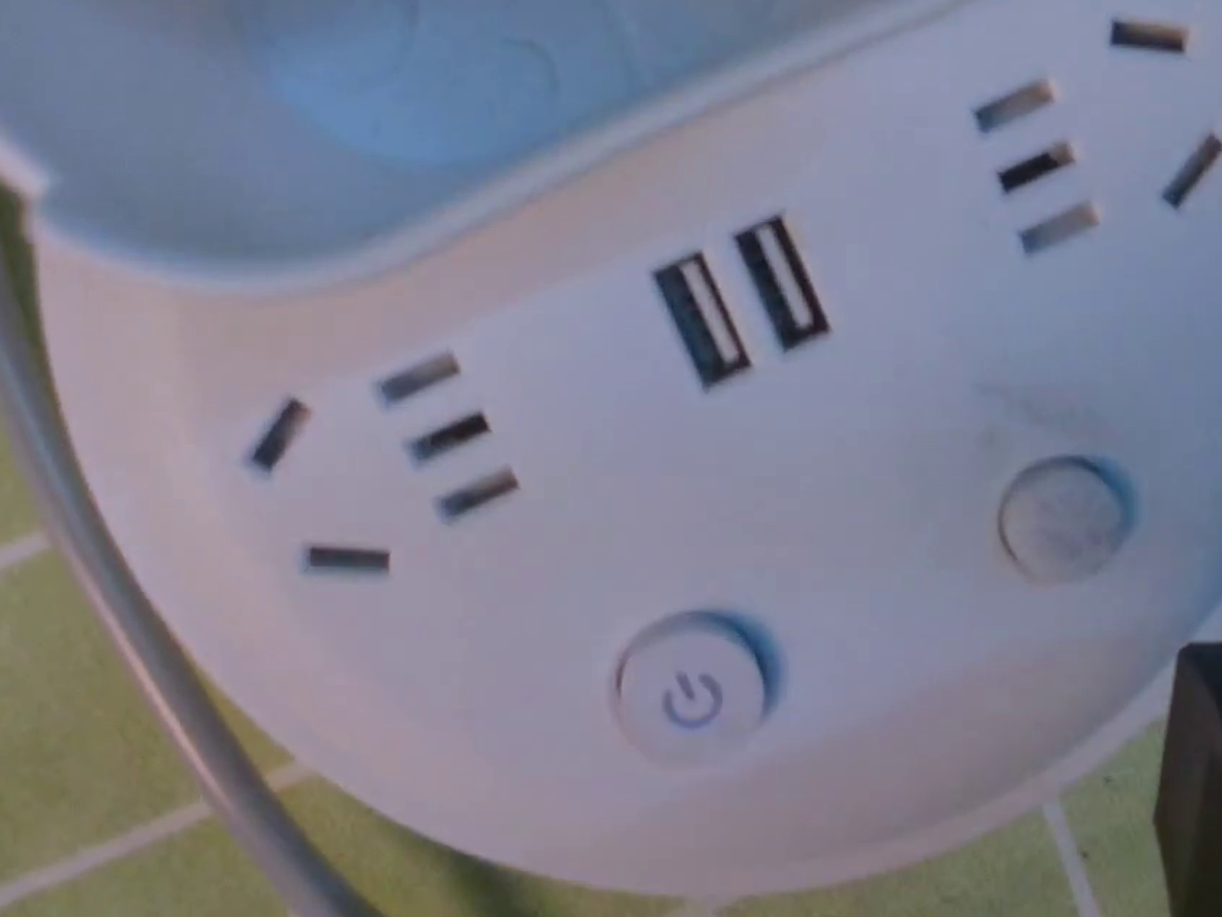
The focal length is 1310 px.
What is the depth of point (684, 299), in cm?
13.0
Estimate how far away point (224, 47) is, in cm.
11.9
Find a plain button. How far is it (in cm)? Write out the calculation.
Pixel: (1065, 518)
Endpoints: (1020, 567), (1106, 469)
Apparent span = √((1106 − 1020)² + (567 − 469)²) = 130 px
Actual span ≈ 1.4 cm
Depth = focal length × actual span ÷ apparent span = 1310 × 1.4 ÷ 130 = 14.1 cm
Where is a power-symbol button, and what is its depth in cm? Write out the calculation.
Pixel: (692, 700)
Endpoints: (622, 724), (754, 657)
Apparent span = √((754 − 622)² + (724 − 657)²) = 148 px
Actual span ≈ 1.6 cm
Depth = focal length × actual span ÷ apparent span = 1310 × 1.6 ÷ 148 = 14.2 cm
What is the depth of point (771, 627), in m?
0.14
